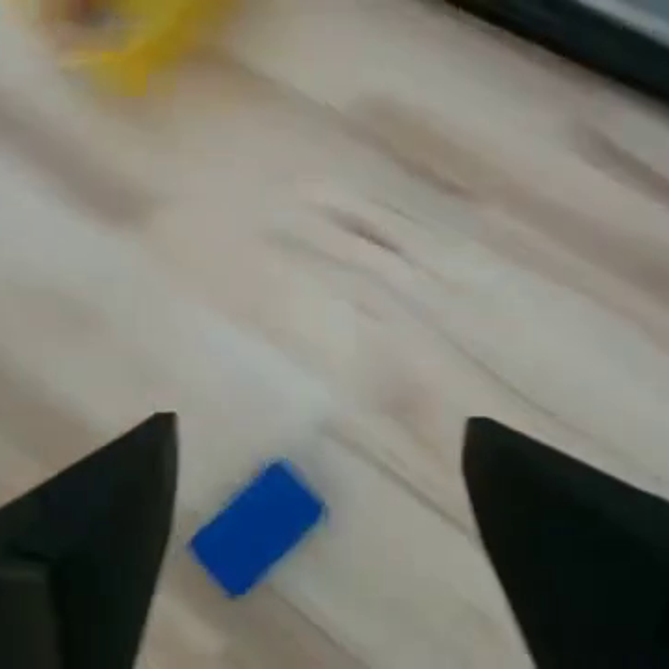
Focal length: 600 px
How long is the blue block at (255, 530), as best you can tell?
Answer: 0.061 m
Planning a pinch grasp on the blue block at (255, 530): how wide is it?
Answer: 0.035 m
